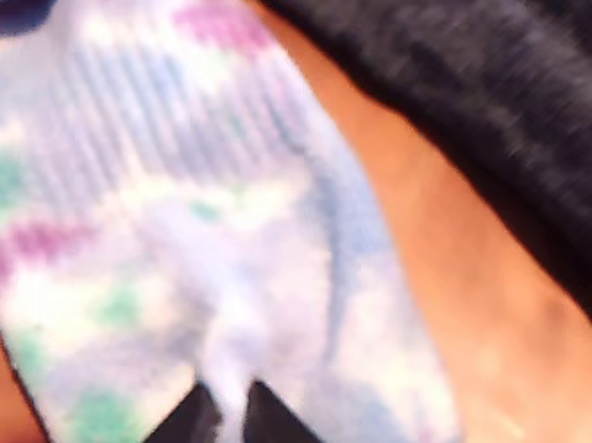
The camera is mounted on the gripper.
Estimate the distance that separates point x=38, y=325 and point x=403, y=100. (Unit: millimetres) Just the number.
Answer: 81
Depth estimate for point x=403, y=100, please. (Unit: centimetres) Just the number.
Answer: 16.1
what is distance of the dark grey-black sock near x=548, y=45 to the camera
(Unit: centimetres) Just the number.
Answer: 14.7
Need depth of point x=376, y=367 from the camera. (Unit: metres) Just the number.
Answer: 0.128
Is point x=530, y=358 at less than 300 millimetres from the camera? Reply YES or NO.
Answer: YES.
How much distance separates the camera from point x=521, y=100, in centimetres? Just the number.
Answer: 14.4
